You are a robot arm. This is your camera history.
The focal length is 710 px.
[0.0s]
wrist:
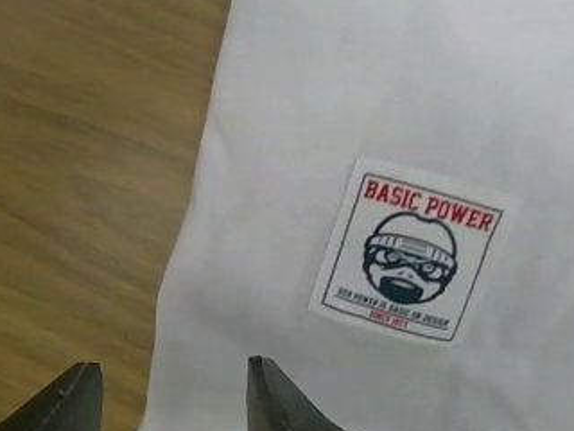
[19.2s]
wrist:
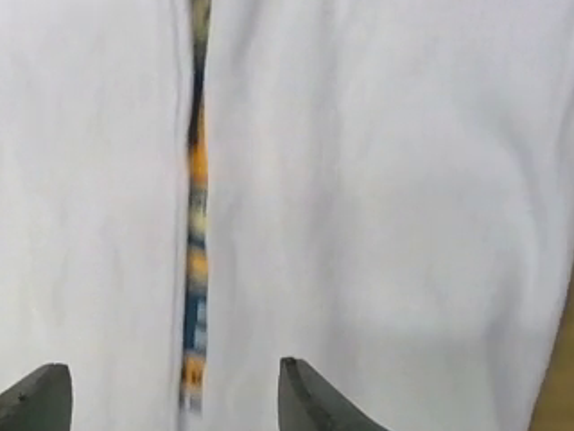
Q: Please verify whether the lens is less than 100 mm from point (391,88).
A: nope
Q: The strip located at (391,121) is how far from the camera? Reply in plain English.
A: It's about 245 mm away.
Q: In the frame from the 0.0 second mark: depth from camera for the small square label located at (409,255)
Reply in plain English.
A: It's roughly 183 mm from the lens.
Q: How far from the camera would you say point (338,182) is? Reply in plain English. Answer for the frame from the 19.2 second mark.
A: Somewhere near 252 mm.
